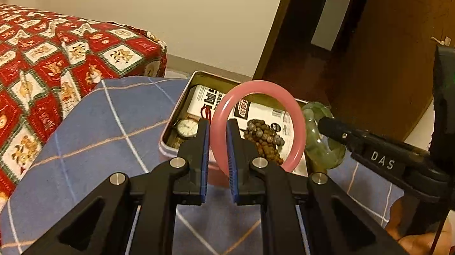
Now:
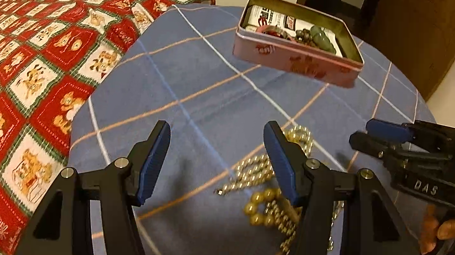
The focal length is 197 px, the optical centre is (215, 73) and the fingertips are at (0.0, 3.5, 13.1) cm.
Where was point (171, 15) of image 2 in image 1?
[95, 99]
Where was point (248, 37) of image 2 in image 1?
[171, 155]
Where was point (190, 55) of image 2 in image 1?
[108, 163]
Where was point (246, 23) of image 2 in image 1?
[184, 113]
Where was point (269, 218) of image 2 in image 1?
out of view
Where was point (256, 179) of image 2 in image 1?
out of view
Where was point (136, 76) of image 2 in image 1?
[51, 183]
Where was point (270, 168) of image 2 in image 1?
out of view
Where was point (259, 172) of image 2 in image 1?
out of view
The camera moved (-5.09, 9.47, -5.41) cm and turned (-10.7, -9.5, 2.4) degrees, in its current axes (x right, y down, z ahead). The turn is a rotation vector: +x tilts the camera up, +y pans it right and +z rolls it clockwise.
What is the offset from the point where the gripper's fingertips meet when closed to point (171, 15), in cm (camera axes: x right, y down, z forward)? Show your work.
Same point in image 1: (95, 99)
Lens distortion: too large to triangulate
Estimated depth ≈ 32.4 cm
Right of the camera ≈ -7.8 cm
Down from the camera ≈ -10.2 cm
From the fingertips = (right, down, depth) - fingertips = (-7.8, -10.2, 32.4) - (0.0, 3.5, 13.1) = (-7.8, -13.7, 19.3) cm
If I closed now, would that point be between the fingertips? no
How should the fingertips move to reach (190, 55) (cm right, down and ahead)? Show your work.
Same point in image 1: (108, 163)
Lens distortion: too large to triangulate
Estimated depth ≈ 26.2 cm
Right of the camera ≈ -3.5 cm
Down from the camera ≈ -2.4 cm
From the fingertips = (right, down, depth) - fingertips = (-3.5, -2.4, 26.2) - (0.0, 3.5, 13.1) = (-3.5, -5.9, 13.1) cm
If I closed now, would that point be between the fingertips? no
